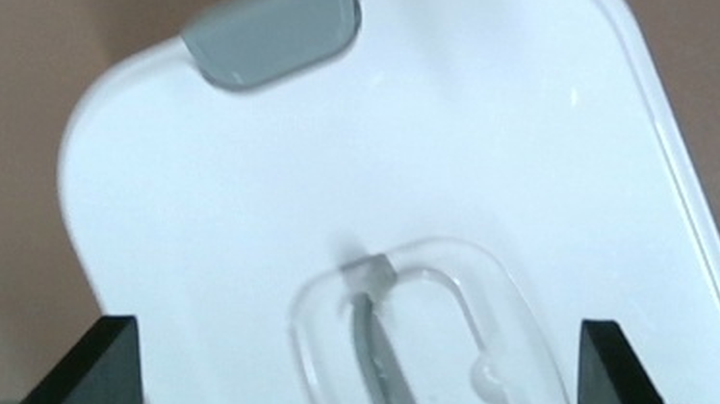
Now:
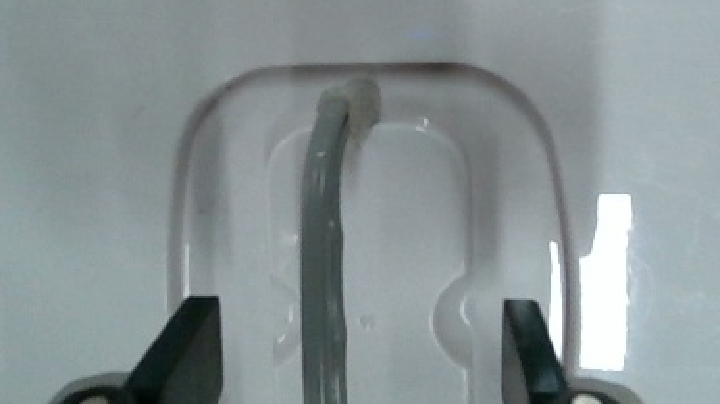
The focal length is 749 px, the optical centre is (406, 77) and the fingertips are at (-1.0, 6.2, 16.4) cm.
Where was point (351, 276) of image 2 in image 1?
[413, 376]
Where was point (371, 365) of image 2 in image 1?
out of view
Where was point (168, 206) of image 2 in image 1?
[293, 367]
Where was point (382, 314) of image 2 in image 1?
[440, 392]
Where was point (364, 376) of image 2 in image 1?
out of view
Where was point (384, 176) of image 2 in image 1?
[410, 312]
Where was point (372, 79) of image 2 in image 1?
[384, 260]
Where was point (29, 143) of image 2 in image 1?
[203, 356]
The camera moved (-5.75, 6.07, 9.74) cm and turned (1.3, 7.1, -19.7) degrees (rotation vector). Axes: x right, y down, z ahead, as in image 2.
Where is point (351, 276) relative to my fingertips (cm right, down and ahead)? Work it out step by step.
Same point in image 1: (413, 376)
Lens distortion: small
Without the rotation = (413, 376) rotated by (-1.3, -7.1, 19.7) degrees = (214, 369)
Parallax in x = 214 − 351 = -137 px
Pixels from centre = 214 − 406 = -192 px
Depth = (focal length × move right − pixels from centre × move ahead) / parallax = (749 × (-5.75) − (-192) × 9.74) / (-137) = (-4306.75 − (-1870.08)) / (-137) = -2436.67 / (-137) = 17.8 cm
Right of the camera = (x − centre x) × depth / focal length = (351 − 406) × 17.8 / 749 = -1.3 cm
Down from the camera = (y − centre y) × depth / focal length = (276 − 77) × 17.8 / 749 = 4.7 cm
From the fingertips = (right, down, depth) − fingertips = (-1.3, 4.7, 17.8) − (-1.0, 6.2, 16.4) = (-0.3, -1.5, 1.4) cm
Would the fingertips close on that exact spot? maybe
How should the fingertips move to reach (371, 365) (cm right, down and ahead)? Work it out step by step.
Same point in image 1: out of view, so can't triangulate
Depth ≈ 18.3 cm
Right of the camera = (x − centre x) × depth / focal length = (371 − 406) × 18.3 / 749 = -0.9 cm
Down from the camera = (y − centre y) × depth / focal length = (365 − 77) × 18.3 / 749 = 7.0 cm
From the fingertips = (right, down, depth) − fingertips = (-0.9, 7.0, 18.3) − (-1.0, 6.2, 16.4) = (0.1, 0.8, 1.9) cm
Would the fingertips close on that exact spot? no
